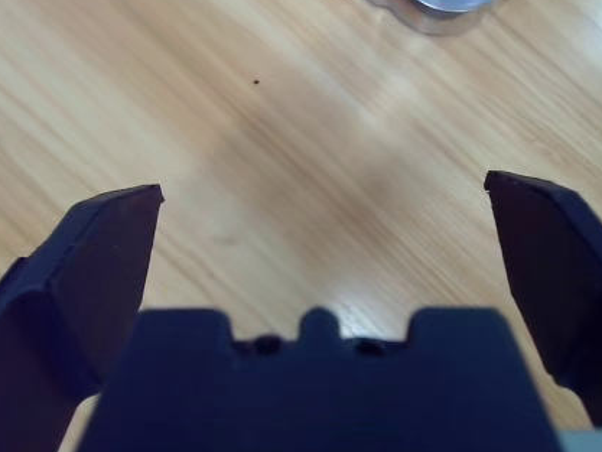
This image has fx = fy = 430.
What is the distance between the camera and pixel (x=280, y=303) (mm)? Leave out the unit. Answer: 235
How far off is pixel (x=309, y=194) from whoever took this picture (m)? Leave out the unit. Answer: 0.239
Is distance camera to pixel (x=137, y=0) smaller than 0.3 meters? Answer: yep
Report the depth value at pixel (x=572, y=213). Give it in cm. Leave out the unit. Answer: 8.5
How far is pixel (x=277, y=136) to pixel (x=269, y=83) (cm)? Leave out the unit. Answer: 3.2
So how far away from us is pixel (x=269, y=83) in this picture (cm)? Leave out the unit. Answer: 24.4
